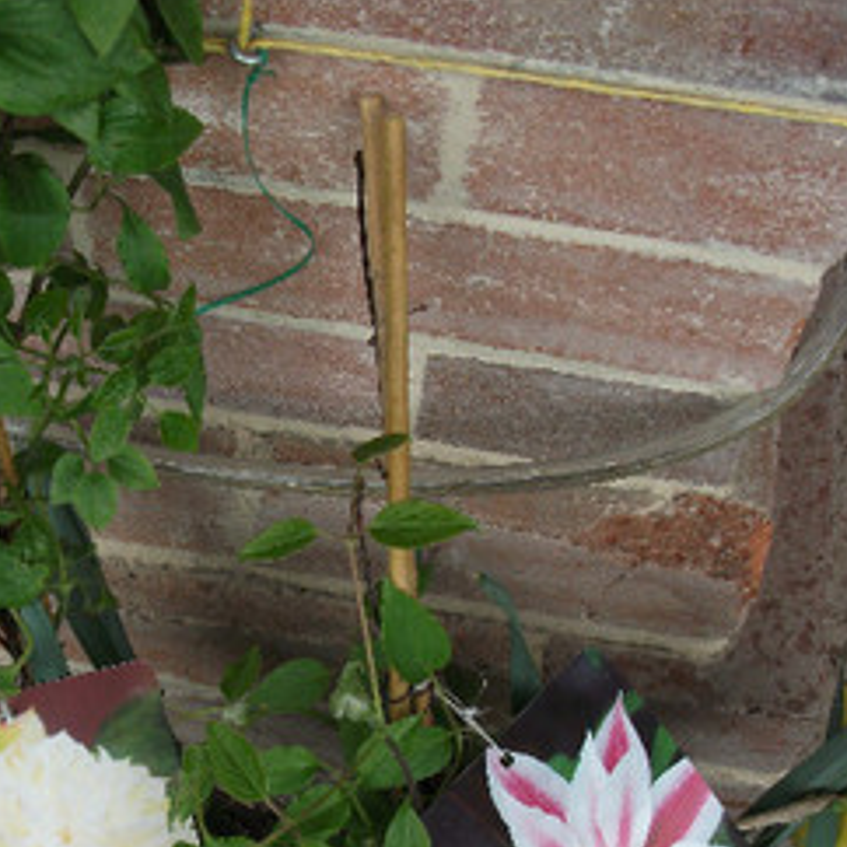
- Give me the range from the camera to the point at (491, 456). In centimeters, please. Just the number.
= 94.5
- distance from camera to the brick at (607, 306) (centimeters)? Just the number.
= 87.7
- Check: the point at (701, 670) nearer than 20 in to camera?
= No
